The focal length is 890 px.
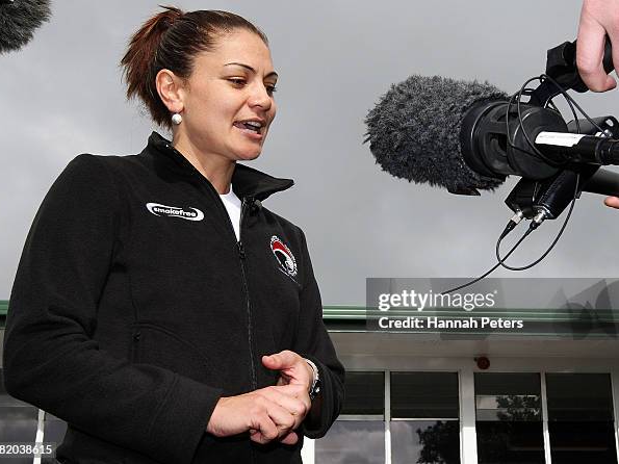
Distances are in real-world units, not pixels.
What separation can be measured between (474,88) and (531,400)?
1231 centimetres

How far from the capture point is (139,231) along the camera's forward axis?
92.6 inches

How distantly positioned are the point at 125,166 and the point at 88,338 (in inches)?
22.3

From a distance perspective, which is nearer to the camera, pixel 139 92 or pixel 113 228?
pixel 113 228

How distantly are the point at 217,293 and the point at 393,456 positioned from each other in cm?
1165

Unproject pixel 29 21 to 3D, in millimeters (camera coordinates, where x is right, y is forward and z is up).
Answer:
(-813, 2595, 612)

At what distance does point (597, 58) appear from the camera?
1.84m

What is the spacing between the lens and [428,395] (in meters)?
13.7

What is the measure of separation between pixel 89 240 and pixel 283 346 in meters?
0.69

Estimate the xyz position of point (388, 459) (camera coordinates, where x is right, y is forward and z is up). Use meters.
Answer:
(1.19, 13.41, -3.41)

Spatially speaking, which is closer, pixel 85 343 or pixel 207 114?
pixel 85 343

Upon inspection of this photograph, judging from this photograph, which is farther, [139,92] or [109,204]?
[139,92]

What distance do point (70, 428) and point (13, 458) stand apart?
12.1 meters

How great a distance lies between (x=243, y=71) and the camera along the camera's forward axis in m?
2.62

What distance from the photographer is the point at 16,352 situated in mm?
2115

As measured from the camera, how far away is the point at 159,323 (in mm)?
2242

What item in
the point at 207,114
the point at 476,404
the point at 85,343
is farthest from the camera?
the point at 476,404

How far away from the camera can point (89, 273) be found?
86.2 inches

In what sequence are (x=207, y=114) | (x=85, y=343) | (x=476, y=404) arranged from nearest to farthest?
(x=85, y=343) < (x=207, y=114) < (x=476, y=404)

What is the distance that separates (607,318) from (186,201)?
34.8 feet

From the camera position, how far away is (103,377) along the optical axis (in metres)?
2.05

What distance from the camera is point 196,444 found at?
6.74ft

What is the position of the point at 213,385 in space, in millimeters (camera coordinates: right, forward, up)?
(-242, 2260, -388)
